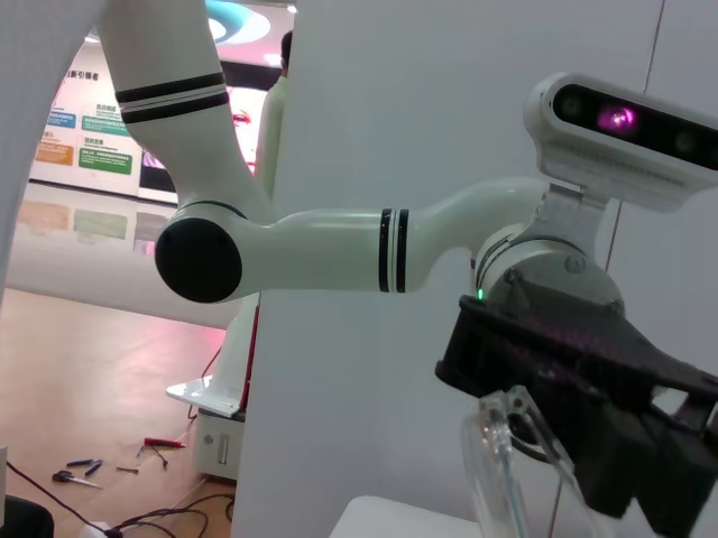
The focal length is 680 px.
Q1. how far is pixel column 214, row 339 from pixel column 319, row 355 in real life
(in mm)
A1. 3058

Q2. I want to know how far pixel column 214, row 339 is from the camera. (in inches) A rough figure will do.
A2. 149

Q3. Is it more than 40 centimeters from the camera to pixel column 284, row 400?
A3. Yes.

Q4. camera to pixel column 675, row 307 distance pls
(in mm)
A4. 698

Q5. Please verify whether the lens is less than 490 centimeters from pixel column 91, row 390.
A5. Yes.

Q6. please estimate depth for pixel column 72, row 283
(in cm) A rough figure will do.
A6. 407

